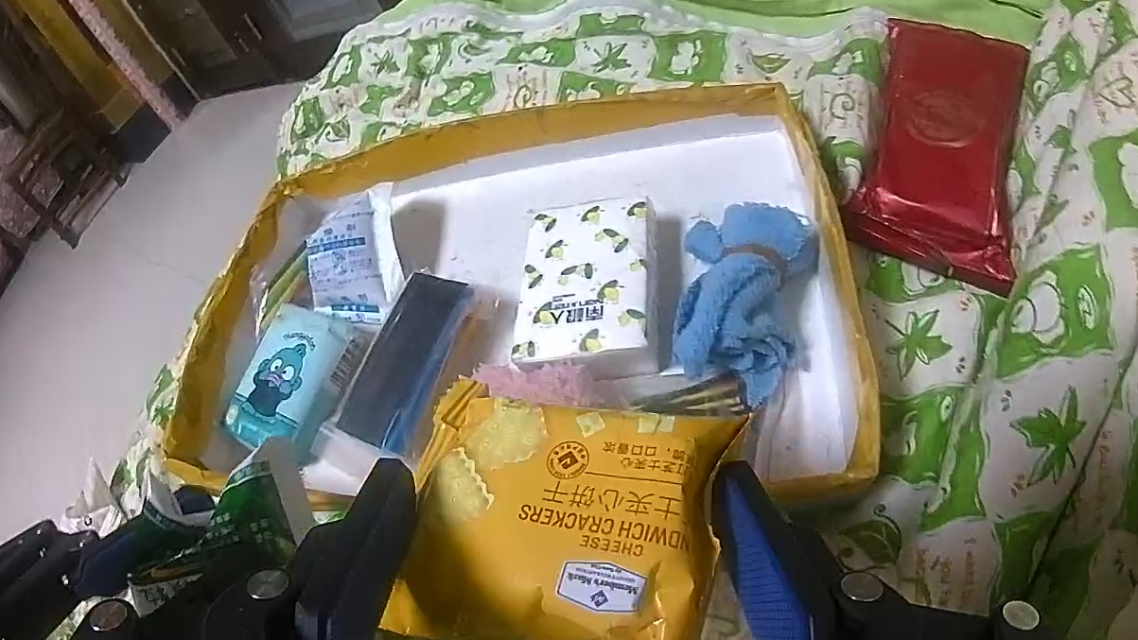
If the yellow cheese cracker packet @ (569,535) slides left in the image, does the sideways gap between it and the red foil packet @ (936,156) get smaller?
no

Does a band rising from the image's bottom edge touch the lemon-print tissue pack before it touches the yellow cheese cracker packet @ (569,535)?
no

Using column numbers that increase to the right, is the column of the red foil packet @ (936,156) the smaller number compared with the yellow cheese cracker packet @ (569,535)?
no

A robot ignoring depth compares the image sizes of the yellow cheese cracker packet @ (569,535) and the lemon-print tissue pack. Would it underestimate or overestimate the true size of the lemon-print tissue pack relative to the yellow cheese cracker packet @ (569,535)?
underestimate

